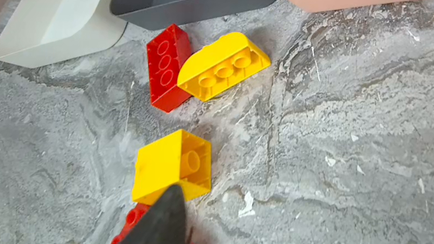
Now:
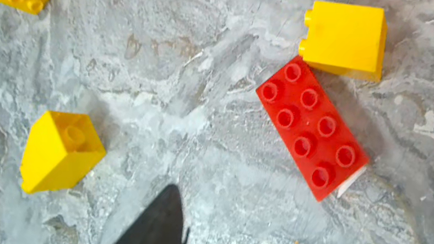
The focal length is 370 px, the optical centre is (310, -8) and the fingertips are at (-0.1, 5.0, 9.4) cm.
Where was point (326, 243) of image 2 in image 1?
out of view
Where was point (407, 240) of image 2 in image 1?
out of view
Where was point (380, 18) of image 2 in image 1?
[181, 136]
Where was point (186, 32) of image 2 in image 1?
[72, 234]
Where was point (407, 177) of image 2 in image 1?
out of view
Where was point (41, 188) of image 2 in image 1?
out of view
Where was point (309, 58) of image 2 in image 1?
[136, 196]
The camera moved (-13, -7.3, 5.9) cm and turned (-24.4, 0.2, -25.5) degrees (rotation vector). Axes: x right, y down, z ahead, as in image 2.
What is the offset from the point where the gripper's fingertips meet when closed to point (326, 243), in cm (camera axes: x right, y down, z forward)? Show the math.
Same point in image 1: out of view, so can't triangulate
Depth ≈ 19.1 cm
Right of the camera ≈ 0.9 cm
Down from the camera ≈ 12.2 cm
Offset = (right, down, depth) − fingertips = (0.9, 12.2, 19.1) − (-0.1, 5.0, 9.4) = (1.0, 7.2, 9.7) cm
If I closed now, would that point be between the fingertips? no
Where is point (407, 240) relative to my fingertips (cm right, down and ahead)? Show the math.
Same point in image 1: out of view, so can't triangulate
Depth ≈ 18.2 cm
Right of the camera ≈ 4.8 cm
Down from the camera ≈ 11.5 cm
Offset = (right, down, depth) − fingertips = (4.8, 11.5, 18.2) − (-0.1, 5.0, 9.4) = (4.9, 6.5, 8.8) cm
If I closed now, would that point be between the fingertips? no
